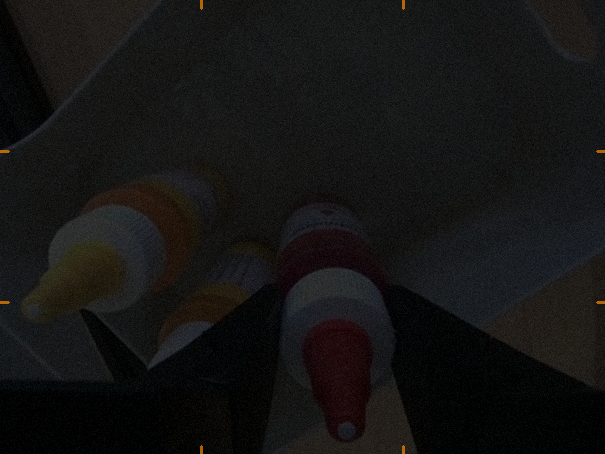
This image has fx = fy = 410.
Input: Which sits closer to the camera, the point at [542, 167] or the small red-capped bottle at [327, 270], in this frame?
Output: small red-capped bottle at [327, 270]
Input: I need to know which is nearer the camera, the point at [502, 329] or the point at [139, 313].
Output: point at [139, 313]
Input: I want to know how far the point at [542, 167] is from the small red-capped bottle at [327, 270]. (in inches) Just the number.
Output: 4.9
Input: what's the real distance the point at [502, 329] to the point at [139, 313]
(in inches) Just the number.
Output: 7.0
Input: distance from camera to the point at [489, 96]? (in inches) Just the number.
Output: 7.0
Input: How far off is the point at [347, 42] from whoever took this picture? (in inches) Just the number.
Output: 6.9
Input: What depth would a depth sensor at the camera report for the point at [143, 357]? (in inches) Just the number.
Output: 6.6
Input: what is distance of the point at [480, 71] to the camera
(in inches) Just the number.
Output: 6.9
